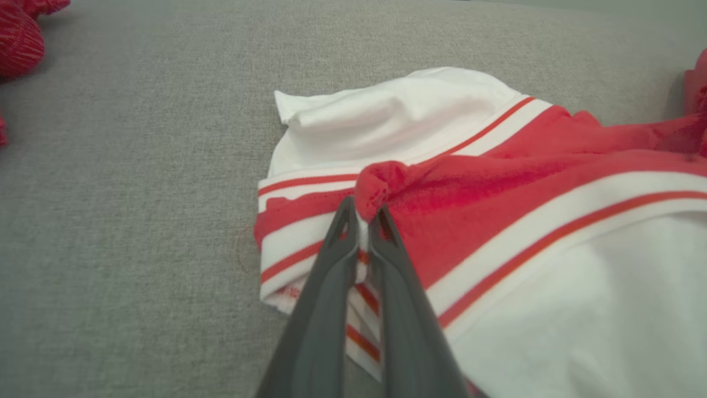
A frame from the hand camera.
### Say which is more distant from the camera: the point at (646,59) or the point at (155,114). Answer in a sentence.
Ranking the point at (646,59) and the point at (155,114) by depth, the farther comes out as the point at (646,59).

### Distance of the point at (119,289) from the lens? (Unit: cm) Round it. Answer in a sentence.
The camera is separated from the point at (119,289) by 11 cm.

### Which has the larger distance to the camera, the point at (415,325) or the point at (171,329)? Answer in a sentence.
Between the point at (171,329) and the point at (415,325), the one that lies farther from the camera is the point at (171,329).

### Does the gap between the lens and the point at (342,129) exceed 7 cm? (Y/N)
Y

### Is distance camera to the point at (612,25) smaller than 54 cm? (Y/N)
Y

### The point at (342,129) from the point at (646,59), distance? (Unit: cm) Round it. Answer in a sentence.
The point at (342,129) and the point at (646,59) sit about 29 cm from each other.

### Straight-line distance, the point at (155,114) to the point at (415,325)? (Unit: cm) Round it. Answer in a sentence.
The distance separating the point at (155,114) and the point at (415,325) is roughly 17 cm.

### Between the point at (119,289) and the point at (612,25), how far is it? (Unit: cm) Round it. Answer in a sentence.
The distance from the point at (612,25) to the point at (119,289) is 44 cm.

